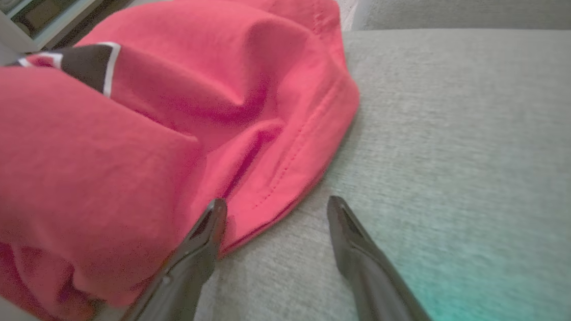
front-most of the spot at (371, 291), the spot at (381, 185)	The spot at (371, 291).
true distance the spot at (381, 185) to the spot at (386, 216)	15mm.
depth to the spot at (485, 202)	99mm.
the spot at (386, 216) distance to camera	106mm.
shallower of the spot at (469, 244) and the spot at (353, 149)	The spot at (469, 244).
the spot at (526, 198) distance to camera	95mm.
